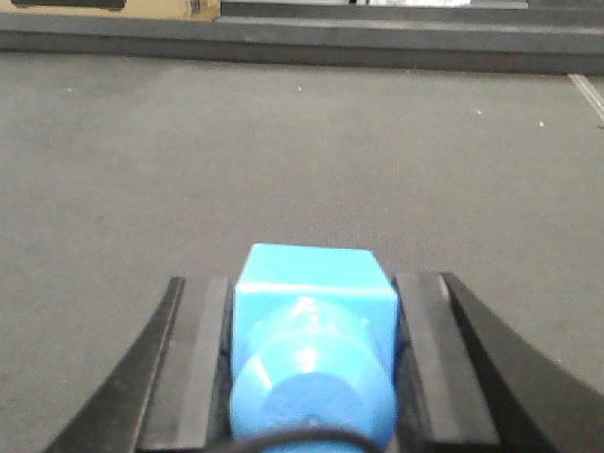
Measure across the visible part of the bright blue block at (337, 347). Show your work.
Physical size ≈ 3.0 cm
Opposite edges: (231, 341), (396, 351)
Size in the image = √((396 - 231)² + (351 - 341)²) = 165 px
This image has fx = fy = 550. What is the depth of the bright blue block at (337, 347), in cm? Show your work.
Depth = focal length × physical size / size in the image = 550 × 3.0 / 165 = 10.0 cm
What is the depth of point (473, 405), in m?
0.081
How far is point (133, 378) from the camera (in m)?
0.083
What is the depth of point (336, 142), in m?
0.806
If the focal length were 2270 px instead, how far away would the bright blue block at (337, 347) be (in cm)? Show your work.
Depth = focal length × physical size / size in the image = 2270 × 3.0 / 165 = 41.3 cm
